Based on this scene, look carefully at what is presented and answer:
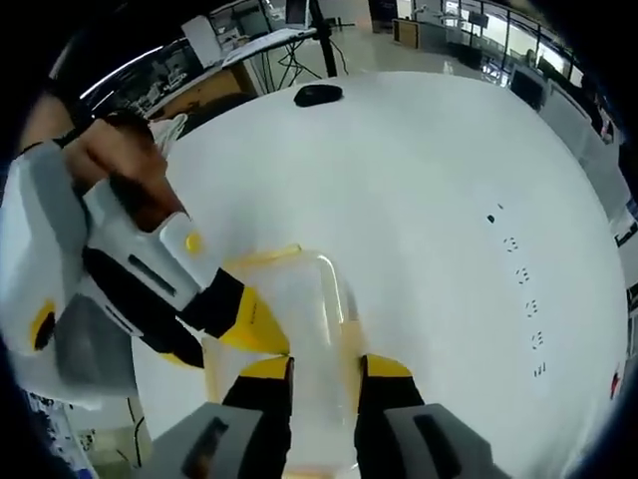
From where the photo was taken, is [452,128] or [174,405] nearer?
[174,405]

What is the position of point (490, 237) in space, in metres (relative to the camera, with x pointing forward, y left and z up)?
(0.192, -0.207, 0.021)

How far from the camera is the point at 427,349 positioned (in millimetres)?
169

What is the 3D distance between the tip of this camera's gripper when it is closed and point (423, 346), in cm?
10.4

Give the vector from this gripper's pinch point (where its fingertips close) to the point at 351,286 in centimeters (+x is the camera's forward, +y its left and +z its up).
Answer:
(8.0, -2.0, 2.2)

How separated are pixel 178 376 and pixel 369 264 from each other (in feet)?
0.948

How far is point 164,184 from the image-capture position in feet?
0.244

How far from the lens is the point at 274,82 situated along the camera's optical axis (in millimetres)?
1300

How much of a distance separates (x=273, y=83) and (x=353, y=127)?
1.654 m

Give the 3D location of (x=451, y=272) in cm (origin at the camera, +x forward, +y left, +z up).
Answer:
(19.0, -13.8, -2.0)

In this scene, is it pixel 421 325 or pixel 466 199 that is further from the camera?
pixel 466 199

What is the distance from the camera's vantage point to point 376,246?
8.56 inches

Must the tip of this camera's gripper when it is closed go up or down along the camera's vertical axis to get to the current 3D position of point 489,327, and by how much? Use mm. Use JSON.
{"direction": "down", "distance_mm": 23}

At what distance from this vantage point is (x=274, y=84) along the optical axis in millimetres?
1318

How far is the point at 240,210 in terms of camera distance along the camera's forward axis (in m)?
0.275

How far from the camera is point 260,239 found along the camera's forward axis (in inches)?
9.77

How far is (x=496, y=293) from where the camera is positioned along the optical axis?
0.168 metres

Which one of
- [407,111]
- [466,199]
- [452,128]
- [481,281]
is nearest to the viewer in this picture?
[481,281]

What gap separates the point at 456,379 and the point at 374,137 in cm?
33.9

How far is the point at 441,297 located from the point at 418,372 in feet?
0.256

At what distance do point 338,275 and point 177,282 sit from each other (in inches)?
6.52

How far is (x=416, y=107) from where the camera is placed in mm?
303

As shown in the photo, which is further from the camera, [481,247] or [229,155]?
[229,155]

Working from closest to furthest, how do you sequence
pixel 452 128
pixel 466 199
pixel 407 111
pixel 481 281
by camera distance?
pixel 481 281 → pixel 466 199 → pixel 452 128 → pixel 407 111

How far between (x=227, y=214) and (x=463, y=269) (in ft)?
1.016

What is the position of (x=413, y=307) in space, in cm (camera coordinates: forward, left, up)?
(18.7, -9.1, -5.3)

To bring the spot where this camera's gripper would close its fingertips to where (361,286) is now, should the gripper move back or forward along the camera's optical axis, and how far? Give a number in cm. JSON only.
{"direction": "forward", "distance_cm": 7.8}
